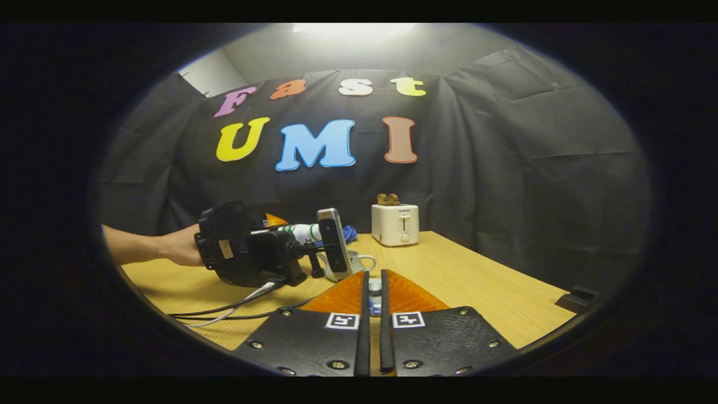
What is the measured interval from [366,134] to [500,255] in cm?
87.2

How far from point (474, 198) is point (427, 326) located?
777 mm

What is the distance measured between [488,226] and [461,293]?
55.1 centimetres

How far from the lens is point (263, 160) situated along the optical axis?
0.758 m

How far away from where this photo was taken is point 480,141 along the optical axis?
2.041ft

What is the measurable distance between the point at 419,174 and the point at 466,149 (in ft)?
0.934

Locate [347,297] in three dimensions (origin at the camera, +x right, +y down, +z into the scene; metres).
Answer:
(-0.008, 0.066, 0.091)

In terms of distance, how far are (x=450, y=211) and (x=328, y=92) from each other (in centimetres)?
93.7

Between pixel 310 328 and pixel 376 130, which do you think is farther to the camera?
pixel 376 130

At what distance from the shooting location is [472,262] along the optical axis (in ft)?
1.127

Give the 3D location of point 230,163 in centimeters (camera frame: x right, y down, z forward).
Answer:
(-72.3, -26.6, 75.1)

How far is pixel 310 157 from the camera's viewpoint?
760 mm

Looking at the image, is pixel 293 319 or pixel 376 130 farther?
pixel 376 130

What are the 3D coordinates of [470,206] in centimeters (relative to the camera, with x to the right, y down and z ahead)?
(49.2, 1.4, 65.9)

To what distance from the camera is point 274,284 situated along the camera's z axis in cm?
16.9

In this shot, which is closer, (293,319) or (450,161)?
(293,319)

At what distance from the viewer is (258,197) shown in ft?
2.509

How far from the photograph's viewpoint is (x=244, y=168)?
75.7 centimetres

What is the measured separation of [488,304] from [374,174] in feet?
2.288

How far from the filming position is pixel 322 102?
75.3 cm

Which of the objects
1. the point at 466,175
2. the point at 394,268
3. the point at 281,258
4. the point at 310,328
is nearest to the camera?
the point at 310,328

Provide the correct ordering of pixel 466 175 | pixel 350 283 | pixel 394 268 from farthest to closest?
pixel 466 175 > pixel 394 268 > pixel 350 283

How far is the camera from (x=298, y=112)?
2.473ft
